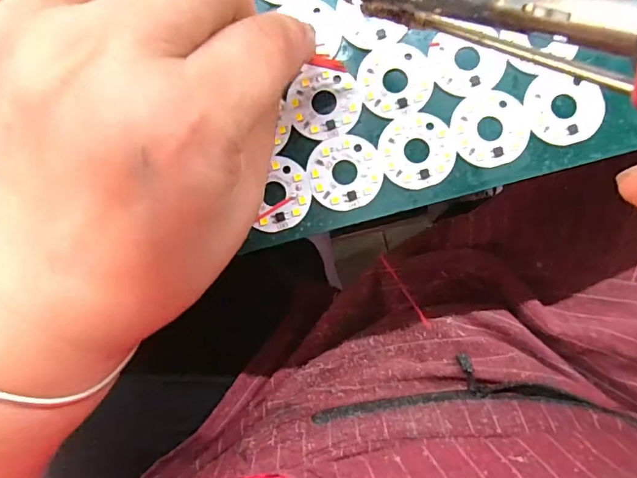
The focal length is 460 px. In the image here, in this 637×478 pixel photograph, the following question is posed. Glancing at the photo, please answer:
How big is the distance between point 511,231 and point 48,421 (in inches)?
11.30

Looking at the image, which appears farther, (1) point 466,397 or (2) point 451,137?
(1) point 466,397

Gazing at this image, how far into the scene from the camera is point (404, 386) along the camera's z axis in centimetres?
25.7

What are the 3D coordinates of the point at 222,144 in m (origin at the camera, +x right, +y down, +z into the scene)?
(-0.026, -0.025, 0.125)

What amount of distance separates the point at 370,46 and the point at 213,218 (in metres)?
0.11

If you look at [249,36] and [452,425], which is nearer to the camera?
[249,36]

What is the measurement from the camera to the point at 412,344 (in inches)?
10.90

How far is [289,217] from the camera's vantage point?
0.636ft

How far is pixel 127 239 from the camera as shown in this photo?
130 millimetres

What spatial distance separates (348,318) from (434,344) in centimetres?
6.5

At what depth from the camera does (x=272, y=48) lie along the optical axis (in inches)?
5.34

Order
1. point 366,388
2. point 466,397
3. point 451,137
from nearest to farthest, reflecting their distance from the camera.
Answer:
point 451,137
point 466,397
point 366,388

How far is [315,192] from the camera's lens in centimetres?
19.3

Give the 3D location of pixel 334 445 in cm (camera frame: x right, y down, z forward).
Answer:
(0.8, 9.2, 20.7)

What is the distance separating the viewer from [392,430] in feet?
0.68

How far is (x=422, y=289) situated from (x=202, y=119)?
0.23 metres

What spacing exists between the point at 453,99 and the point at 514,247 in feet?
0.55

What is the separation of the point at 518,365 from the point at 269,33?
21.4cm

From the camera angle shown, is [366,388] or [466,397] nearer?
[466,397]

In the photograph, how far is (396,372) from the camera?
258 millimetres

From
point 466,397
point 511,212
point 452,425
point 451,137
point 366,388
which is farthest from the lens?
point 511,212

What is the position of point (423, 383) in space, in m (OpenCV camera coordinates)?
(0.060, 0.082, 0.258)

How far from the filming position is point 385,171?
0.621ft
